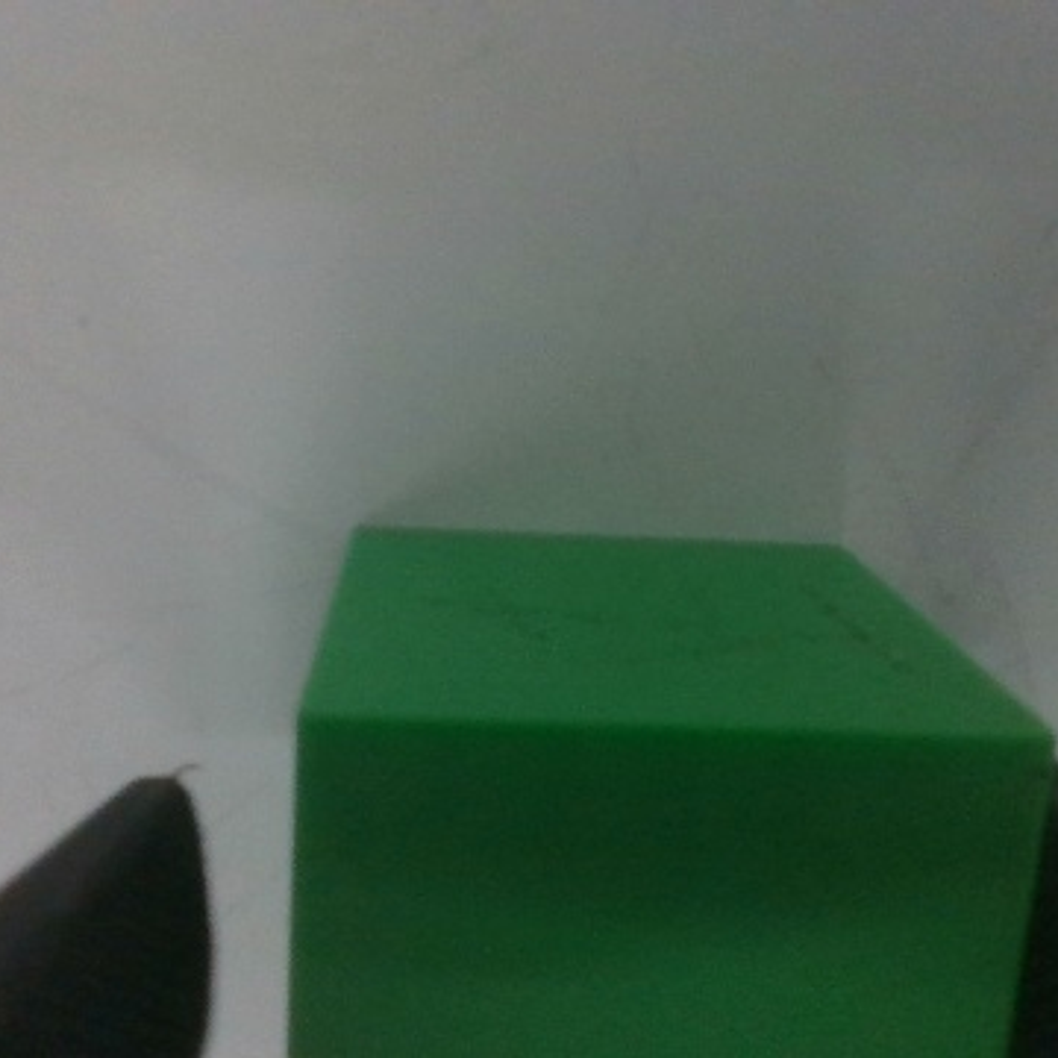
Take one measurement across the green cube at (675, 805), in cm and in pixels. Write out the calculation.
Real span ≈ 5.6 cm
Edge pixels: (297, 791), (1040, 819)
Apparent span = √((1040 - 297)² + (819 - 791)²) = 744 px
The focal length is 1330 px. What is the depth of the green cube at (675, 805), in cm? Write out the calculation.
Distance from the camera = focal length · real span / apparent span = 1330 · 5.6 / 744 = 10.0 cm
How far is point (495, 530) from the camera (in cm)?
13.6
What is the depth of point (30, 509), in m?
0.132
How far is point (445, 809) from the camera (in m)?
0.094
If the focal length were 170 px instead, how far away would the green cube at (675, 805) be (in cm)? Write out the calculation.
Distance from the camera = focal length · real span / apparent span = 170 · 5.6 / 744 = 1.3 cm
